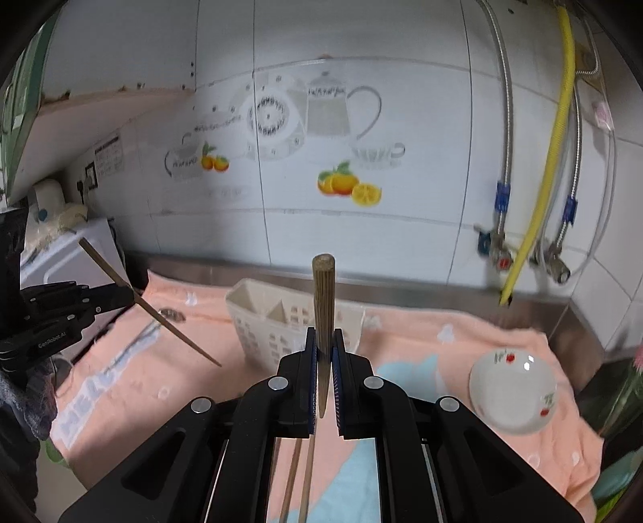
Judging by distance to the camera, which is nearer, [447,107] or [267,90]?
[447,107]

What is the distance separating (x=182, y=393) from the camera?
34.0 cm

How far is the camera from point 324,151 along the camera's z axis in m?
0.34

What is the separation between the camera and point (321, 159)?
0.35 m

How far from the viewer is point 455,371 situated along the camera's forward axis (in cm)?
36.5

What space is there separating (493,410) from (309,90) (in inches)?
22.29

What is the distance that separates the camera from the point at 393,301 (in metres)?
0.41

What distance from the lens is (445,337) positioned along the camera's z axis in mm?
410

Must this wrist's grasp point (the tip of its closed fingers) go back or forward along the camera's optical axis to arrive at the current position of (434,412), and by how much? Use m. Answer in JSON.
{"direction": "back", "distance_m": 0.071}

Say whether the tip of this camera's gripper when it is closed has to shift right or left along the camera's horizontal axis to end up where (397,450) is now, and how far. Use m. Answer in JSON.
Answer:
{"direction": "right", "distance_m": 0.017}

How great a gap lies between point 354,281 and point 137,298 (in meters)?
0.33

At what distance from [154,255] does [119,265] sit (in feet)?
0.36

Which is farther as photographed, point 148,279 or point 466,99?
point 148,279

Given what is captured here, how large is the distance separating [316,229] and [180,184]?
0.30 m

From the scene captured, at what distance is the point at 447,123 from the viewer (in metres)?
0.27

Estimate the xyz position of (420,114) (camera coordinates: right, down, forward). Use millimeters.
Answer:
(141, -222, 274)

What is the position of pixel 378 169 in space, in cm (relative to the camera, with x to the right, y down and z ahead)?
(8.5, -15.3, 33.5)

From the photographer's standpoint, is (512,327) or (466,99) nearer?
(466,99)

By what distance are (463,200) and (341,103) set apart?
0.23 meters

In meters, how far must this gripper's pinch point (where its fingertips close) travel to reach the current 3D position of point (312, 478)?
0.25

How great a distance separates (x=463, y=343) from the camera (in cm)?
39.7

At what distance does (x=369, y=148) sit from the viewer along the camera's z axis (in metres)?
0.32

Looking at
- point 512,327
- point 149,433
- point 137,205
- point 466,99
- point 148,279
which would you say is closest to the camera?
point 466,99

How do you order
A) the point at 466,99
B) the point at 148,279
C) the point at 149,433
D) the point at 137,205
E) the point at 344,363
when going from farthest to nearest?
the point at 148,279
the point at 137,205
the point at 149,433
the point at 466,99
the point at 344,363

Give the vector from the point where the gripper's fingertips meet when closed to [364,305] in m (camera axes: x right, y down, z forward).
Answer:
(0.076, 0.020, 0.302)

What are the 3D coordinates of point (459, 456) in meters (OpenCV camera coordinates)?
(0.033, 0.043, 0.039)

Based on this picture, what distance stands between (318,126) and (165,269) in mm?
488
